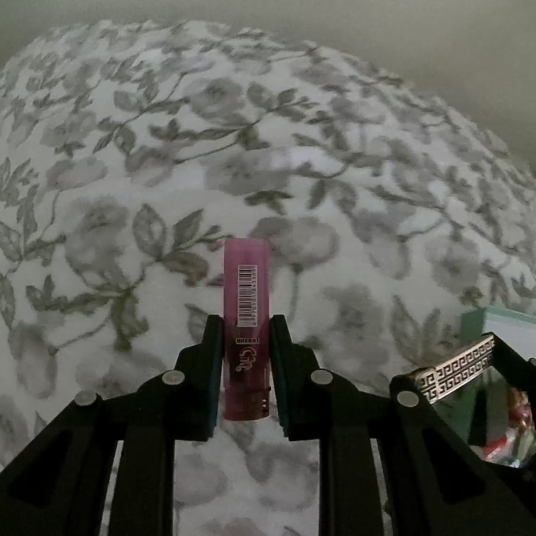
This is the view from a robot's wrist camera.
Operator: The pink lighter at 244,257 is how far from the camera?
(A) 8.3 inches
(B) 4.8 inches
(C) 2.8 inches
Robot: B
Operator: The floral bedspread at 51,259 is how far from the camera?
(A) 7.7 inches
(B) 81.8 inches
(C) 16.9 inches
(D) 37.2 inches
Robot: A
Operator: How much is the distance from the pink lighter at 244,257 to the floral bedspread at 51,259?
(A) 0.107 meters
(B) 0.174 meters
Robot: B
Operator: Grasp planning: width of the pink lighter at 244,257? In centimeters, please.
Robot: 1.8 centimeters.
